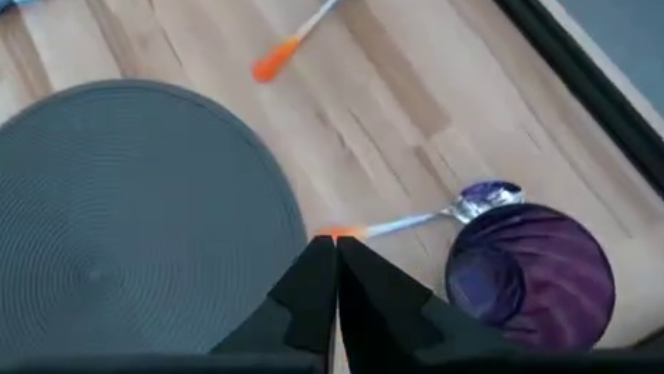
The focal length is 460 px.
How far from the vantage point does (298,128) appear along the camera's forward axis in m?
0.415

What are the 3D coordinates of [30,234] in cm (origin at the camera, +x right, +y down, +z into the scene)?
(-28.1, 4.4, 40.2)

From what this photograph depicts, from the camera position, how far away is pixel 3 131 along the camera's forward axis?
16.83 inches

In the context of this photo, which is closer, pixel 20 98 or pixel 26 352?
pixel 26 352

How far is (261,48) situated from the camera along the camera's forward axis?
1.427 feet

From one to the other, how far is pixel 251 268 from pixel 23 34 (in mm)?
352

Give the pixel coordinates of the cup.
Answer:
[530, 275]

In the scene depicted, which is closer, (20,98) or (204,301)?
(204,301)

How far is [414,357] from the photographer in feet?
0.194

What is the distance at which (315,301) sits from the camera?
0.235ft

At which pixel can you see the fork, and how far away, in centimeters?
(323, 6), 43.9 centimeters

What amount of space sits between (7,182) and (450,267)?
1.352 ft

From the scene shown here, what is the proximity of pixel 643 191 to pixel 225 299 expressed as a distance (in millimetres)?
350

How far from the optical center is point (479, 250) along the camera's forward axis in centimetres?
35.0

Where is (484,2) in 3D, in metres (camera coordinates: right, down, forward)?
(0.140, -0.171, 0.433)

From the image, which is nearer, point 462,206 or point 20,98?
point 462,206

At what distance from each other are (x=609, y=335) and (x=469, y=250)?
12.7cm

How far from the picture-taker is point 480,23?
1.406 feet

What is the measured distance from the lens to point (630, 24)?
1.325 m
